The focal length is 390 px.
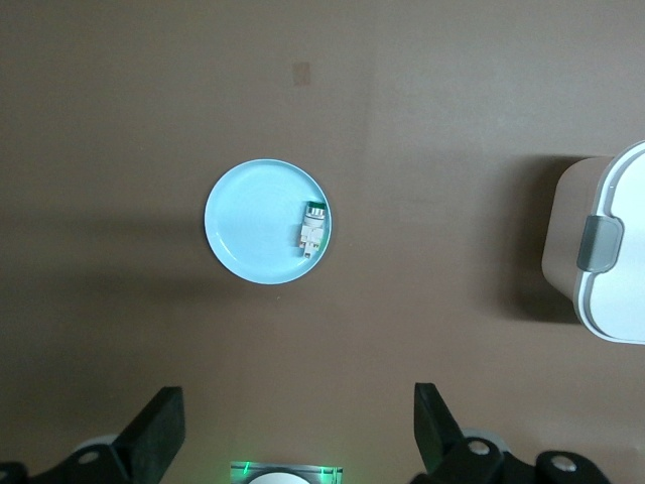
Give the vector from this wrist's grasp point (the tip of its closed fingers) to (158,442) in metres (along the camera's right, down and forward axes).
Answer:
(-0.045, 0.002, -0.037)

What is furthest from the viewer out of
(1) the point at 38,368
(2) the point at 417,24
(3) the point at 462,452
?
(1) the point at 38,368

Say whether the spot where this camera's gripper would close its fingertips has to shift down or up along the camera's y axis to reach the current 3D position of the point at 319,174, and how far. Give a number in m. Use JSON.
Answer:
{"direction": "up", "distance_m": 0.166}

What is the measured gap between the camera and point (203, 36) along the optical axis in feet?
1.73

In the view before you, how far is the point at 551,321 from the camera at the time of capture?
618 mm

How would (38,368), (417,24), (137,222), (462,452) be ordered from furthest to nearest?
(38,368)
(137,222)
(417,24)
(462,452)

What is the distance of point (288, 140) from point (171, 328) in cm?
34.9

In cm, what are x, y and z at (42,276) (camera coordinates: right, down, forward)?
(-44.3, 4.8, 60.5)

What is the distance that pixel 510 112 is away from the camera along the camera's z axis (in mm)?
549

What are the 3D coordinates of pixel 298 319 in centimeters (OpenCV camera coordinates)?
(-4.3, 11.5, 62.0)

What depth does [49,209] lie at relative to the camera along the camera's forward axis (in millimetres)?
581

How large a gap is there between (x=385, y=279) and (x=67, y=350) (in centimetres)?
53.0

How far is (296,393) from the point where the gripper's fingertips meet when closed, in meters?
0.52

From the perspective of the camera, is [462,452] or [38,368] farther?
[38,368]

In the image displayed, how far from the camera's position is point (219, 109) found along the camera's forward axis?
549mm

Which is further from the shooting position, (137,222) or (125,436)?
(137,222)

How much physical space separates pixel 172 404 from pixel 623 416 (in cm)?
79.4

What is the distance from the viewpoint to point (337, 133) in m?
0.56

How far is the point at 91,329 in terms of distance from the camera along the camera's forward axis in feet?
2.05

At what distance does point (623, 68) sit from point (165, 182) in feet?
2.18

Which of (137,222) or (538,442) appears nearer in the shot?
(137,222)

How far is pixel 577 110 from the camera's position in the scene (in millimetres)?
548

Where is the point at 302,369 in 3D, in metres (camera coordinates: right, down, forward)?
(-0.038, 0.202, 0.639)

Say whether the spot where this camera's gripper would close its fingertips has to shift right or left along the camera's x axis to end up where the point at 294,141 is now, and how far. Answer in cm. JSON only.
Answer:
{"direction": "left", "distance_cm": 3.4}

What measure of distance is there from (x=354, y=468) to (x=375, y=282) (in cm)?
34.4

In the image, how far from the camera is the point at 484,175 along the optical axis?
0.57 m

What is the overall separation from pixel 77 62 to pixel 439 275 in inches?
23.81
